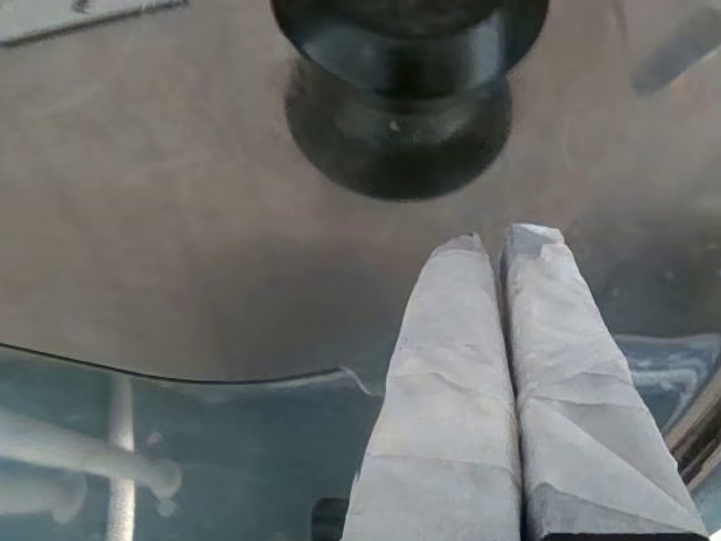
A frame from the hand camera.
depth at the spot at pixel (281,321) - 14.9cm
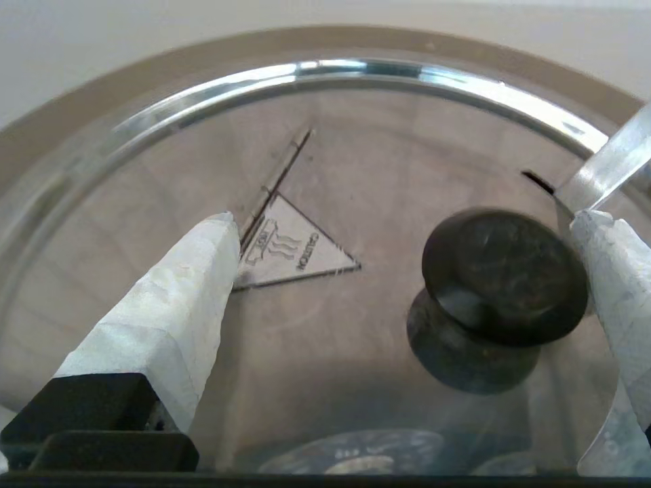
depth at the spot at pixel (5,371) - 12.2cm
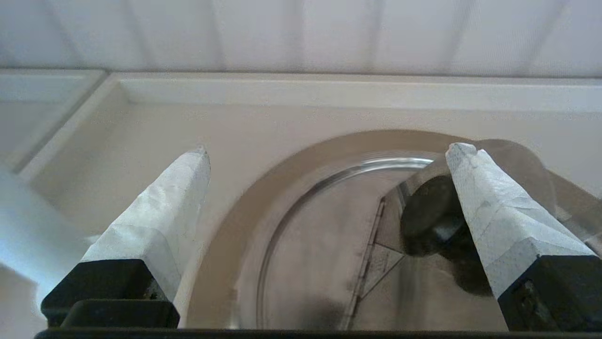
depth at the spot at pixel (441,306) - 17.2cm
